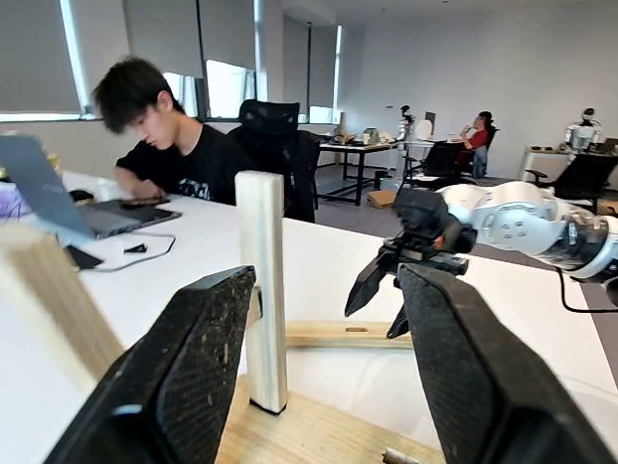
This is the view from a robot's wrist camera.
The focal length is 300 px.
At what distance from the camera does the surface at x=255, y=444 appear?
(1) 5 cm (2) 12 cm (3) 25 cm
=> 3
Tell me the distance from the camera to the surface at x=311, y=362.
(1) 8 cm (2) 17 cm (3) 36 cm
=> 3
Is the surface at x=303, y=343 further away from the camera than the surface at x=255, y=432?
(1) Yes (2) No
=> 1
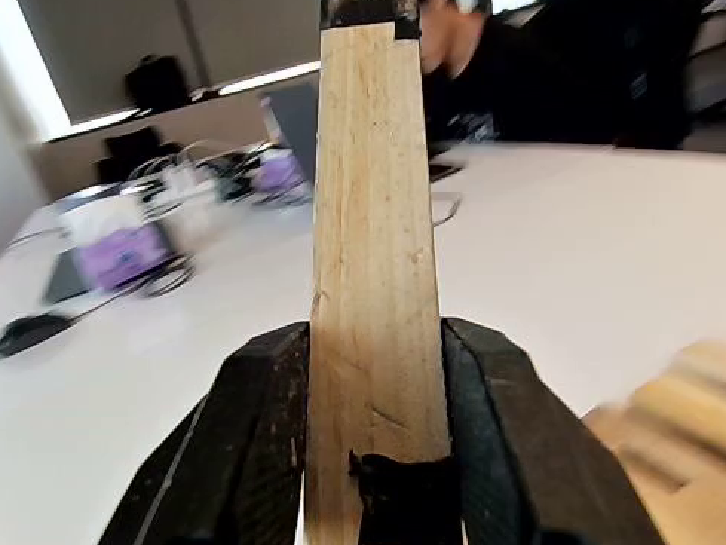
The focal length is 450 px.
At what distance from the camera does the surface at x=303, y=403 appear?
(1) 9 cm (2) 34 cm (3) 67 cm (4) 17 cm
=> 1
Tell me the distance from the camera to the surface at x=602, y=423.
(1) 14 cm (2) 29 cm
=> 2
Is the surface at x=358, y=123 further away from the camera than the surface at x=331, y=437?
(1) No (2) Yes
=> 2
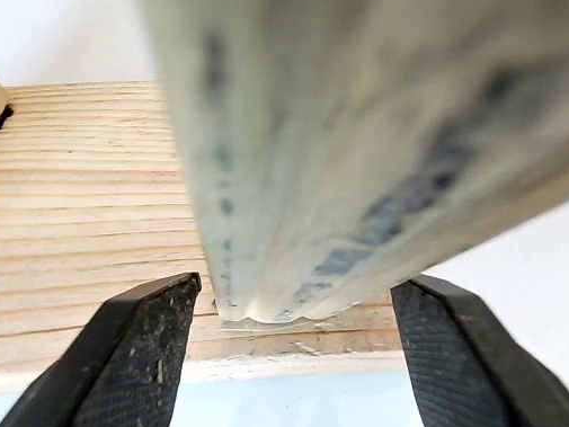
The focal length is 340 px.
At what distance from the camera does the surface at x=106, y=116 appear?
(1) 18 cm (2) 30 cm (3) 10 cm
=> 1
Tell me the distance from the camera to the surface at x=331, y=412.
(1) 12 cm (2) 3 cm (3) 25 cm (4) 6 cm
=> 1
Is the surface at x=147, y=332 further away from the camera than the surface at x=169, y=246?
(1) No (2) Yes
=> 1
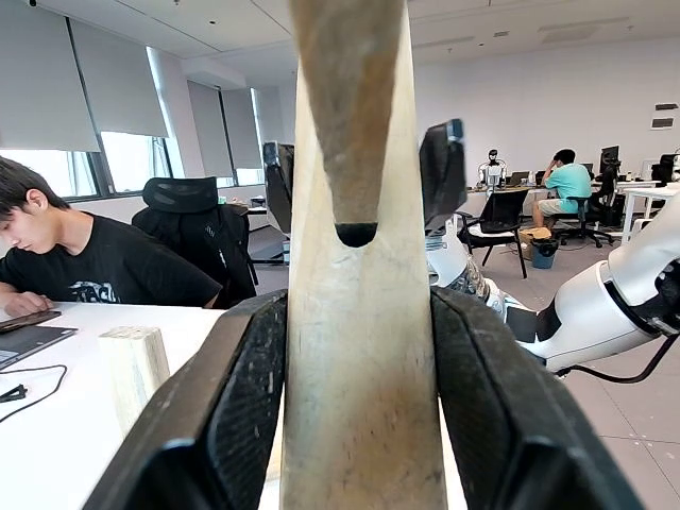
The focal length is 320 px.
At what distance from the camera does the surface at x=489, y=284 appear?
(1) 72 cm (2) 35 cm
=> 2
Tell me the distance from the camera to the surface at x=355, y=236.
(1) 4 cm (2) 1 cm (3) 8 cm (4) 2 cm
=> 3
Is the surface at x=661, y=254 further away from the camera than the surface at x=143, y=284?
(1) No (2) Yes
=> 1
